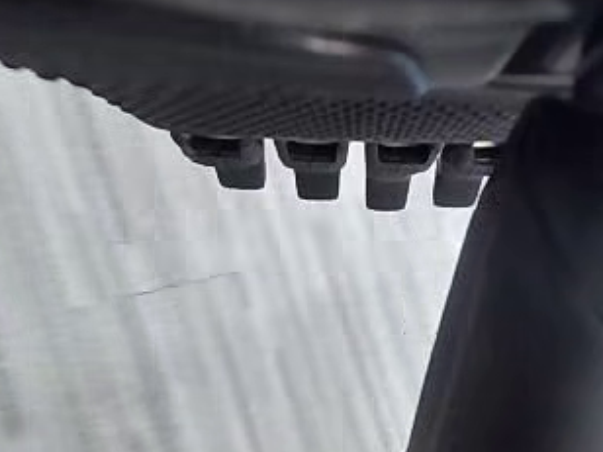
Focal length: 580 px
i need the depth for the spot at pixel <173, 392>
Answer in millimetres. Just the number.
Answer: 830
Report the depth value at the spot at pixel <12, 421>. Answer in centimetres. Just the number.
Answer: 67
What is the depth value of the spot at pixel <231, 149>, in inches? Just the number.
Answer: 5
